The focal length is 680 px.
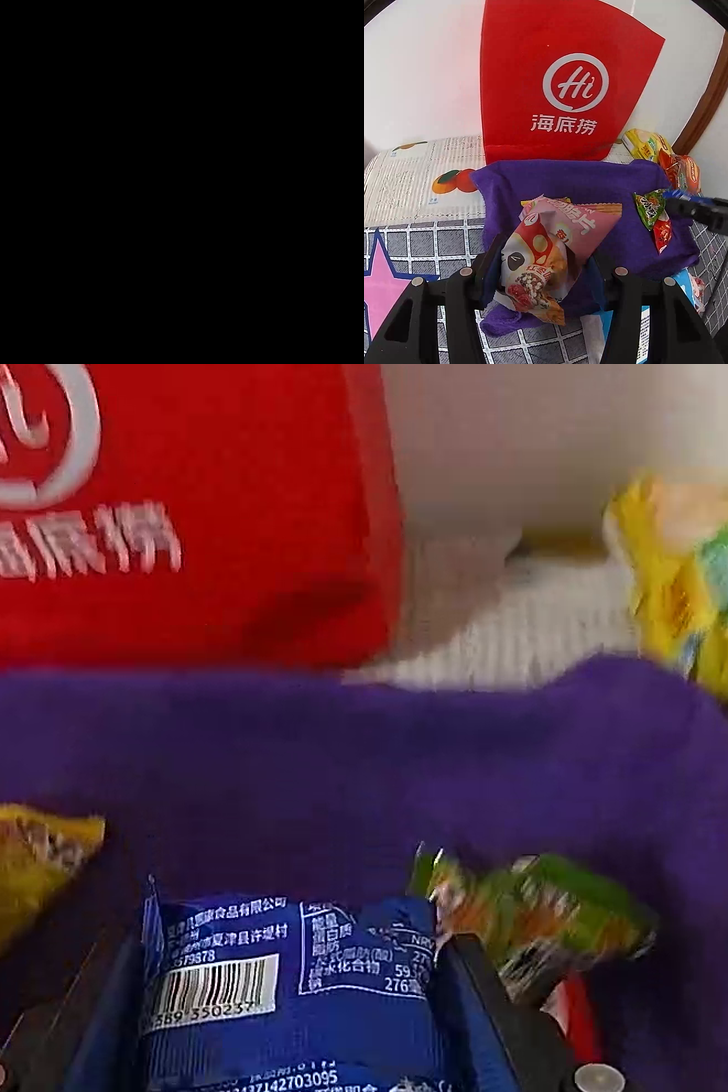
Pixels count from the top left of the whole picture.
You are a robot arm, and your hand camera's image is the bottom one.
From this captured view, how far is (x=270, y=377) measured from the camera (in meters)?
0.17

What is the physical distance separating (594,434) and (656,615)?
0.352 ft

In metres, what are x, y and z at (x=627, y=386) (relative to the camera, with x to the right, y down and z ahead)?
(0.128, -0.162, 0.277)

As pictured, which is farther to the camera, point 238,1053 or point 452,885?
point 452,885

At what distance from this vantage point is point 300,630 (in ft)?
0.85

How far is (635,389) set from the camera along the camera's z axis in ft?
0.91

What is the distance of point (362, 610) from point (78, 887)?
0.496 feet

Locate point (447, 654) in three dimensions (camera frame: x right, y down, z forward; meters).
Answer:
(0.037, -0.032, 0.294)

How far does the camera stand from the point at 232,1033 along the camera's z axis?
9.0 cm

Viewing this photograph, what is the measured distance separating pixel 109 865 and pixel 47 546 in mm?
123

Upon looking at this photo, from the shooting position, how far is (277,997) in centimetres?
9.5

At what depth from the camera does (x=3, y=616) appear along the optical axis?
10.38 inches

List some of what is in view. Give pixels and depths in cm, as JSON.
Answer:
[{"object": "blue snack packet", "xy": [276, 1019], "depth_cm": 9.1}, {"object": "green packet", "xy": [552, 908], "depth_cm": 16.4}]

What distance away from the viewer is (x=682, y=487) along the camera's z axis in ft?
0.86

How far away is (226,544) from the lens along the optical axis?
22.2 centimetres

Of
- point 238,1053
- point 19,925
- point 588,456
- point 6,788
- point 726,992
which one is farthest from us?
point 588,456

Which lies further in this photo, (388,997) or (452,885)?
(452,885)

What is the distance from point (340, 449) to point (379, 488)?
0.176ft
